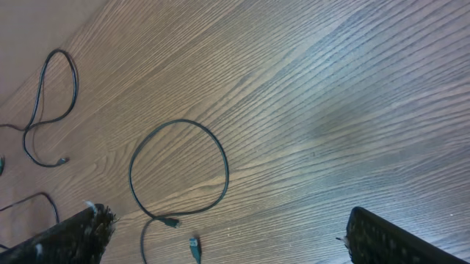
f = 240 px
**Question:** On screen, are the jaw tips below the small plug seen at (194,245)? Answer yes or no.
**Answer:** No

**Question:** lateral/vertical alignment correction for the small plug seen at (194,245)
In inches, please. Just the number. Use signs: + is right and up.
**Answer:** (-2.6, -10.7)

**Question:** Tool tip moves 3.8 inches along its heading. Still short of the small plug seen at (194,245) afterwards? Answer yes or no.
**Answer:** Yes

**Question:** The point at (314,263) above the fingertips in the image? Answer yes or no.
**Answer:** No

